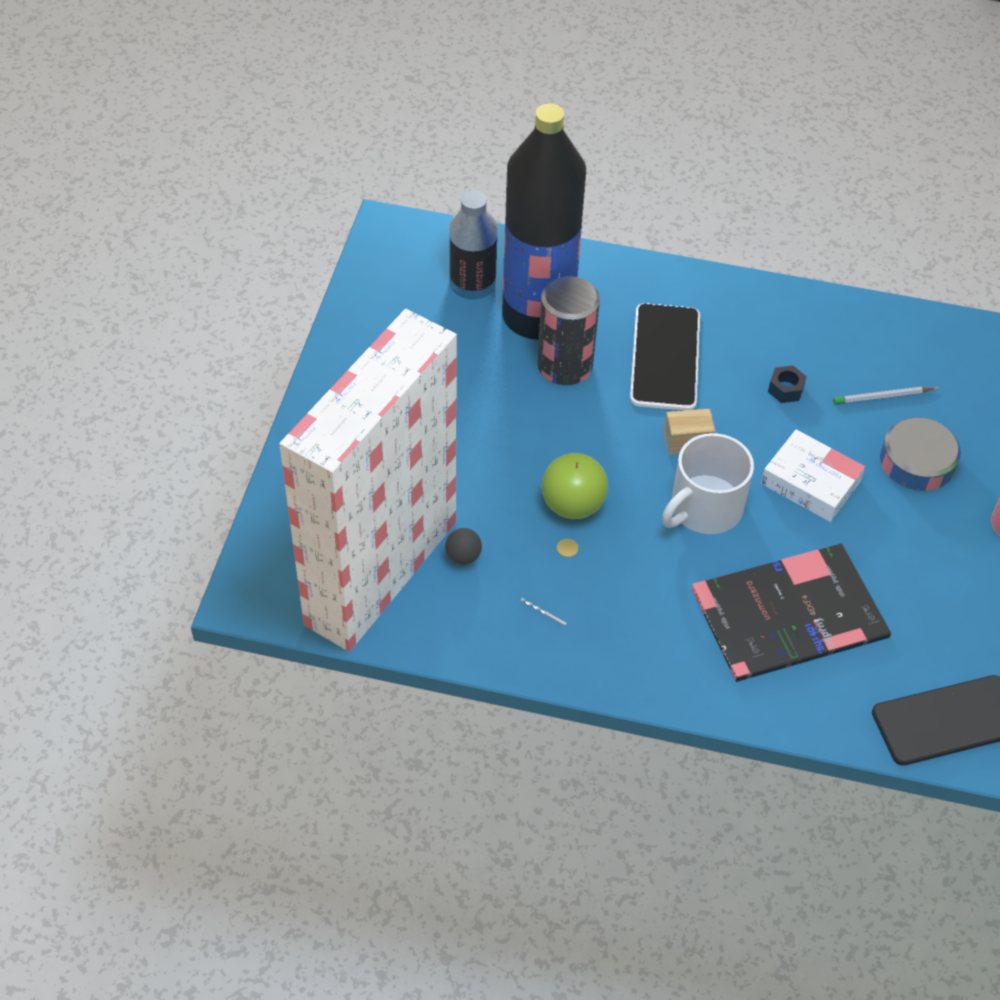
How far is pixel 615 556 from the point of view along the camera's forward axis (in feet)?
5.961

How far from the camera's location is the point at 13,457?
2854 mm

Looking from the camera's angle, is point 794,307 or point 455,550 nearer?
point 455,550

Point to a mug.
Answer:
[711,473]

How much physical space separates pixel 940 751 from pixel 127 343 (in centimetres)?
182.3

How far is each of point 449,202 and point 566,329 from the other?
4.710 ft

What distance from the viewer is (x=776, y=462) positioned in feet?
6.111

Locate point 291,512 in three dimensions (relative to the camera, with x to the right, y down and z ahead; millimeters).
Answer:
(-199, 12, 1589)

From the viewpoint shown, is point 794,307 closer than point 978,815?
Yes

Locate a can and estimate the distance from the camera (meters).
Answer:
(568, 330), 1.878 meters

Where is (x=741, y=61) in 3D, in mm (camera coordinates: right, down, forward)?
(510, -925, 3522)

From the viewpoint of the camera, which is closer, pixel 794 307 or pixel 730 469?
pixel 730 469

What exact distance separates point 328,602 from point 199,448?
1.256m

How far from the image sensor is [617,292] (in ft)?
6.730

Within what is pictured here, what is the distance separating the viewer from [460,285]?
2025 millimetres

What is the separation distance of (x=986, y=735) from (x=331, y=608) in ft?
2.212

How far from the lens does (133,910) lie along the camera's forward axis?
2.377m

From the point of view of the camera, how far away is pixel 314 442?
150.8cm

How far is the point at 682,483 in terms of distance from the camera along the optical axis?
1.800 m
